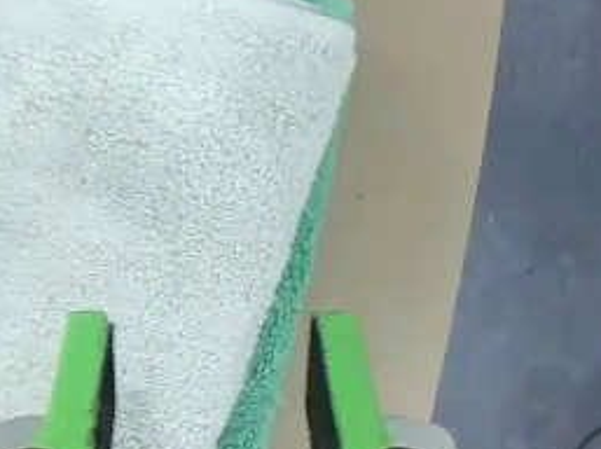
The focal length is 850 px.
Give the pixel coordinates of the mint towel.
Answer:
[295,272]

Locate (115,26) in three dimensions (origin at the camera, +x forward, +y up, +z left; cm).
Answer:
(19.1, 4.6, 4.3)

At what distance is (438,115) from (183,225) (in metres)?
0.108

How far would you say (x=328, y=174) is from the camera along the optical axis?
25.0 cm

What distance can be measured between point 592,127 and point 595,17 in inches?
6.84

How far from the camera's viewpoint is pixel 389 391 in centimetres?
28.7

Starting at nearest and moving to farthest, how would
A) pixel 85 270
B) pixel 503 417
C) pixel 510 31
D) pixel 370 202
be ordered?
pixel 85 270, pixel 370 202, pixel 510 31, pixel 503 417

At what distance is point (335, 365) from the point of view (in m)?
0.133

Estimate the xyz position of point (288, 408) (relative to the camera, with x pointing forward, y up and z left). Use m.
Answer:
(0.279, -0.061, 0.003)

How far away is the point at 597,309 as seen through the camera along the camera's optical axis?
4.505ft

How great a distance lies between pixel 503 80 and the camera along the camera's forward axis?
124.6 cm

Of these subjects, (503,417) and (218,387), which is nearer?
(218,387)

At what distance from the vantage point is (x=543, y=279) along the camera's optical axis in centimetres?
133.1

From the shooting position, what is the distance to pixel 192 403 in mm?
210

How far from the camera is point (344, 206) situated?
26.9cm

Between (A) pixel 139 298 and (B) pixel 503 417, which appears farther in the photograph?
(B) pixel 503 417

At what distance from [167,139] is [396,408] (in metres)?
0.139

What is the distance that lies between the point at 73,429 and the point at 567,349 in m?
1.359
